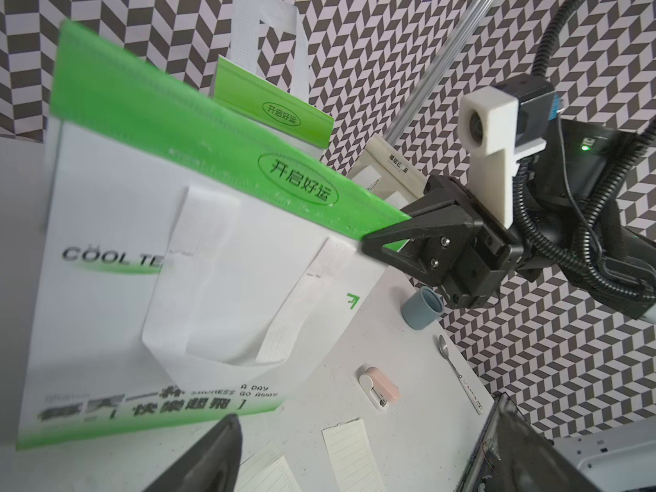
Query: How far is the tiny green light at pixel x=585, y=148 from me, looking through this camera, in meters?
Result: 0.201 meters
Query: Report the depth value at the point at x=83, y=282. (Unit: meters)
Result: 0.136 meters
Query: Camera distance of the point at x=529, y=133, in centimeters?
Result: 17.0 centimeters
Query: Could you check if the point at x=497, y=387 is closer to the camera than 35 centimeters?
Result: no
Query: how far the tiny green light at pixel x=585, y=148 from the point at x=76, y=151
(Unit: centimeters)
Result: 31.2 centimeters
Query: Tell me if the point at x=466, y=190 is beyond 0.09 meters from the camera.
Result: yes
